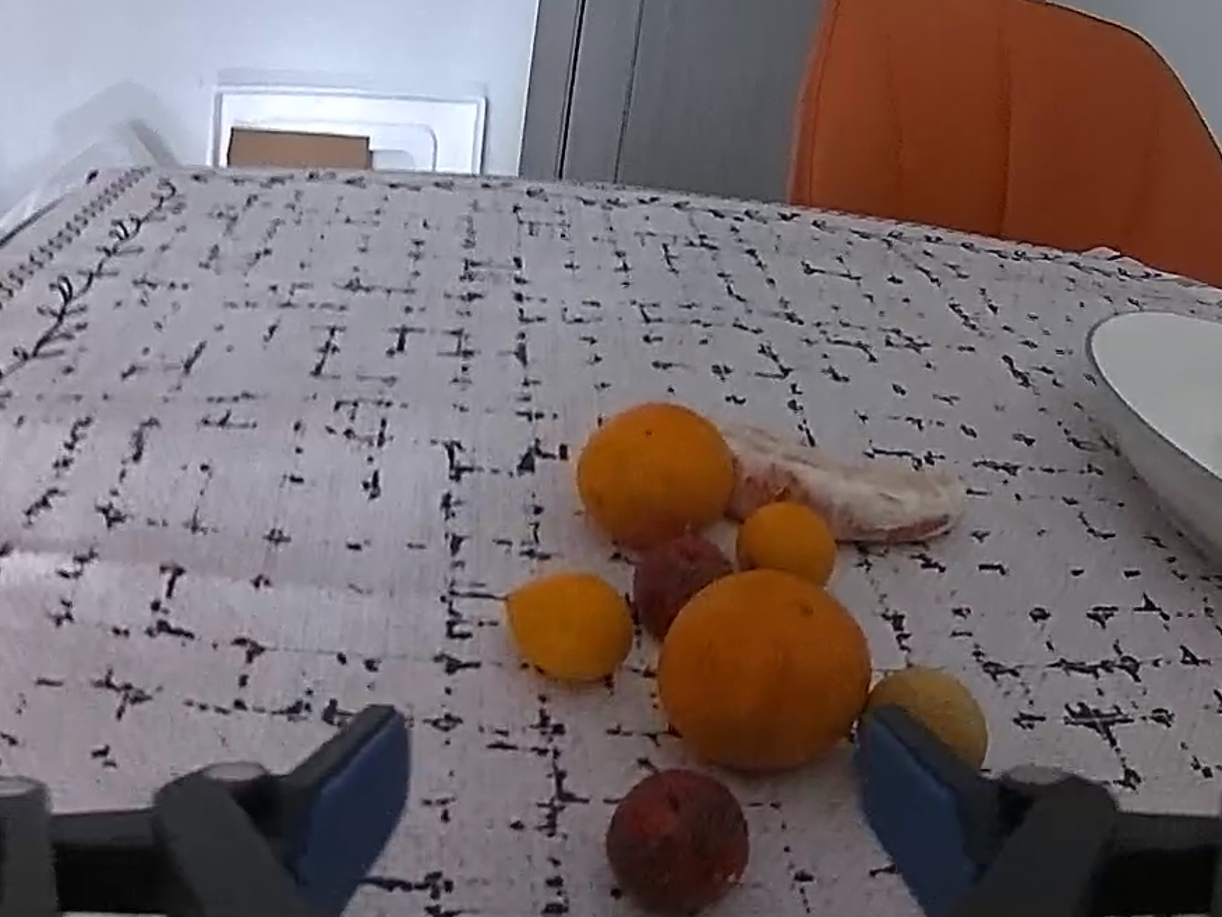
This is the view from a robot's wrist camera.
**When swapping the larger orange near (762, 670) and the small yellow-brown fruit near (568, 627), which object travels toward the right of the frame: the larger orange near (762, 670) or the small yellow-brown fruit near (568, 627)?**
The small yellow-brown fruit.

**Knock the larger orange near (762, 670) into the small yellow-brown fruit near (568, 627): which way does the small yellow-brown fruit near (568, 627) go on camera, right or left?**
Left.

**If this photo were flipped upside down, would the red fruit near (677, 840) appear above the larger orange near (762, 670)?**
Yes.

